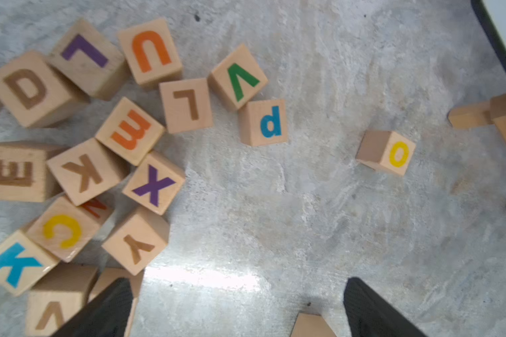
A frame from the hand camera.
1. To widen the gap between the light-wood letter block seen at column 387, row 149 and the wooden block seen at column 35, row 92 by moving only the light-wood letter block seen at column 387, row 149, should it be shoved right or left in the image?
right
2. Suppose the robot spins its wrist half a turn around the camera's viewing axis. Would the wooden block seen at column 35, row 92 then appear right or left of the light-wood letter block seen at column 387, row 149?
right
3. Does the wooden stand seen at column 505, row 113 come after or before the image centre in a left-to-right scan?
after
